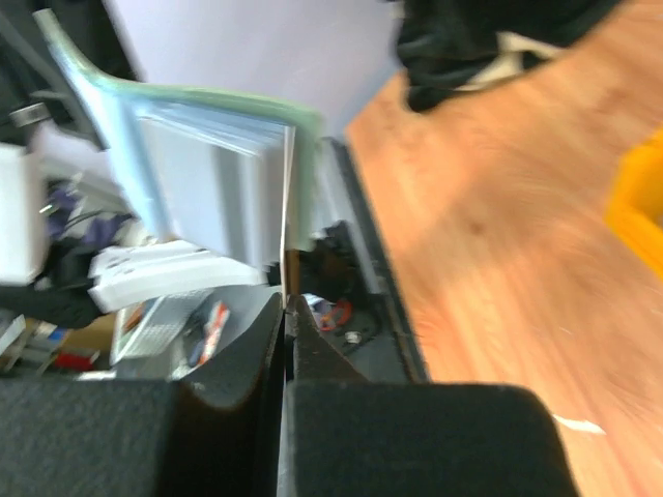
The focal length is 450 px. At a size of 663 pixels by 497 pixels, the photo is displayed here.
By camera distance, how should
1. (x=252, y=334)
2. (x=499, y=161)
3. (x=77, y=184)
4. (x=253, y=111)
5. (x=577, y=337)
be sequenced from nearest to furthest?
(x=252, y=334) < (x=253, y=111) < (x=577, y=337) < (x=499, y=161) < (x=77, y=184)

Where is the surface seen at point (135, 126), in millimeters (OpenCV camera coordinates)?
(-86, -53, 190)

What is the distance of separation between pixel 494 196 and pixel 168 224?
0.355 metres

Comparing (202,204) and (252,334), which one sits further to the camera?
(202,204)

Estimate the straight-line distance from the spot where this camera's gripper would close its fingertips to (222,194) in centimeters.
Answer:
8.3

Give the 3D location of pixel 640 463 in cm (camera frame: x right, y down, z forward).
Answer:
(20.9, 14.6, 31.2)

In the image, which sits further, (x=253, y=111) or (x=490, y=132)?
(x=490, y=132)

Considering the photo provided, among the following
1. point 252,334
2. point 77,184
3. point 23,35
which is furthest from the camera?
point 77,184

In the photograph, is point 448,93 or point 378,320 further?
point 448,93

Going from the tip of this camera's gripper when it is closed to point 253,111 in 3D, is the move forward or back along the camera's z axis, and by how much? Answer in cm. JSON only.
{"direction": "forward", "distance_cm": 3.6}

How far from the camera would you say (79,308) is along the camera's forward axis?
485mm

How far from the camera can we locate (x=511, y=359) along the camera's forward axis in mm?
404

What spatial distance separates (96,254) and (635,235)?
52.2 centimetres

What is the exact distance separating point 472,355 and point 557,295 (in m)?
0.095

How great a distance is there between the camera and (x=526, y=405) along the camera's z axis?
0.035 metres

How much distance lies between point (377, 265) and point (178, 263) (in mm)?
251

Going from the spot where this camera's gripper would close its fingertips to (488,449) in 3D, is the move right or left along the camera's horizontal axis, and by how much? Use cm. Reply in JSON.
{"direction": "right", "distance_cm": 2.5}

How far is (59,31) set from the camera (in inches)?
8.58

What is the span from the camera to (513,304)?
1.379 ft

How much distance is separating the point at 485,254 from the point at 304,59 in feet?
1.402

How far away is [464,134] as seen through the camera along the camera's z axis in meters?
0.543

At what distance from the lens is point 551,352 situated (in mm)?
380

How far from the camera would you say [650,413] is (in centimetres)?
31.7

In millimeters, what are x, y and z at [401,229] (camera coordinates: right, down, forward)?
(88, -24, 571)

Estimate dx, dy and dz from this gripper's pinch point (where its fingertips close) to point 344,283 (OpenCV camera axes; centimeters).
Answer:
(3.0, 2.6, 43.1)

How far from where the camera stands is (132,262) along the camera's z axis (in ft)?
1.641

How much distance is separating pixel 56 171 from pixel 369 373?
0.616 m
